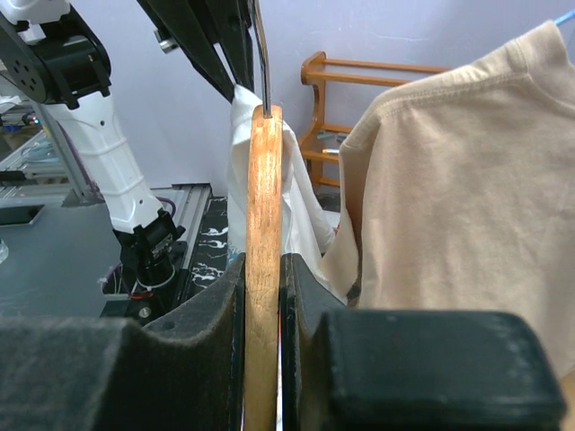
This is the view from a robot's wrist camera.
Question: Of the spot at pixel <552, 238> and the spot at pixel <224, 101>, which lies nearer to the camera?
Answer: Measured from the camera, the closer of the spot at pixel <552, 238> and the spot at pixel <224, 101> is the spot at pixel <552, 238>.

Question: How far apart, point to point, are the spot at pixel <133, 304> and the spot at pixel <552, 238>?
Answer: The segment joining the spot at pixel <133, 304> and the spot at pixel <552, 238> has a length of 58.1 cm.

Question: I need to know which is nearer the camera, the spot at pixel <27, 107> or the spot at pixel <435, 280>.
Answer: In this photo, of the spot at pixel <27, 107> and the spot at pixel <435, 280>, the one closer to the camera is the spot at pixel <435, 280>.

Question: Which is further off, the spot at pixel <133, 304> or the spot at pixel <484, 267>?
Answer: Looking at the spot at pixel <133, 304> and the spot at pixel <484, 267>, the one further back is the spot at pixel <133, 304>.

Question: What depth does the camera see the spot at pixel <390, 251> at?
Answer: The estimated depth of the spot at pixel <390, 251> from the camera is 30.4 cm.

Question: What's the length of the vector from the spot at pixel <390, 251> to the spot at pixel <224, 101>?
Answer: The spot at pixel <390, 251> and the spot at pixel <224, 101> sit about 57.1 cm from each other.

